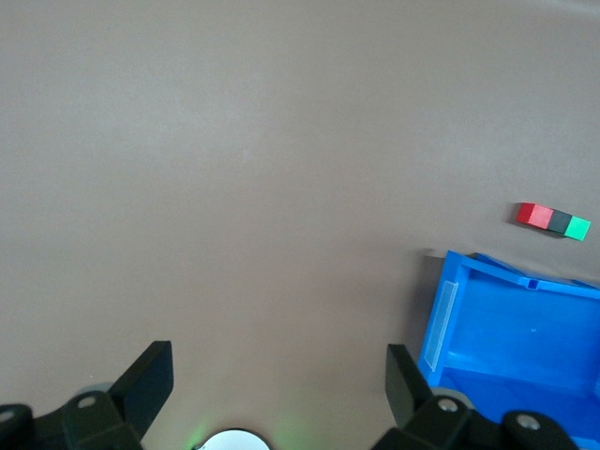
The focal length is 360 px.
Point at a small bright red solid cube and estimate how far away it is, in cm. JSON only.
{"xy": [534, 215], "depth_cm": 59.5}
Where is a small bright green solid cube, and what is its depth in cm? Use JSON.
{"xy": [577, 227], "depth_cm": 59.5}
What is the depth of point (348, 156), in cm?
60.0
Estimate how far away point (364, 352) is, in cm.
64.8
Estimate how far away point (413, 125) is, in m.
0.595
